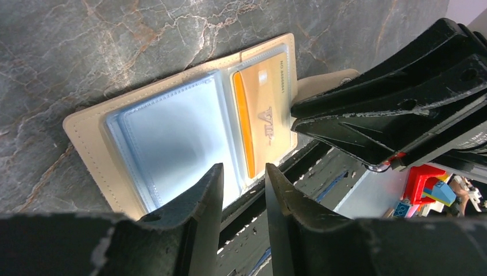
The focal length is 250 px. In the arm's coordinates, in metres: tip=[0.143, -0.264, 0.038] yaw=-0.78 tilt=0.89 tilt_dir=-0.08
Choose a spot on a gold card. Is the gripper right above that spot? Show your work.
Gold card: pixel (261, 81)
Spot straight below the gripper: (219, 157)
Offset right in the picture ≈ 0.037 m
Offset up in the picture ≈ 0.046 m
Picture right, in the arm's axes = (cos(yaw), sin(yaw)) = (cos(-0.78), sin(-0.78)) = (0.711, -0.703)
Picture up, in the arm's axes = (-sin(yaw), cos(yaw)) = (0.703, 0.711)
Move = offset right × picture right + offset up × picture up = 0.037 × (0.711, -0.703) + 0.046 × (0.703, 0.711) = (0.059, 0.007) m
New position = tip + move = (0.143, -0.264) + (0.059, 0.007) = (0.202, -0.257) m
Distance to move = √(0.059² + 0.007²) = 0.059 m
Lined up (within 0.02 m)? 0.059 ≥ 0.02, so no
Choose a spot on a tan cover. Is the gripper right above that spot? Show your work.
Tan cover: pixel (88, 135)
Spot straight below the gripper: (219, 157)
Offset right in the picture ≈ -0.071 m
Offset up in the picture ≈ 0.031 m
Picture right, in the arm's axes = (cos(yaw), sin(yaw)) = (cos(-0.78), sin(-0.78)) = (0.711, -0.703)
Picture up, in the arm's axes = (-sin(yaw), cos(yaw)) = (0.703, 0.711)
Move = offset right × picture right + offset up × picture up = -0.071 × (0.711, -0.703) + 0.031 × (0.703, 0.711) = (-0.029, 0.072) m
New position = tip + move = (0.143, -0.264) + (-0.029, 0.072) = (0.114, -0.192) m
Distance to move = √((-0.029)² + 0.072²) = 0.078 m
Lined up (within 0.02 m)? 0.078 ≥ 0.02, so no
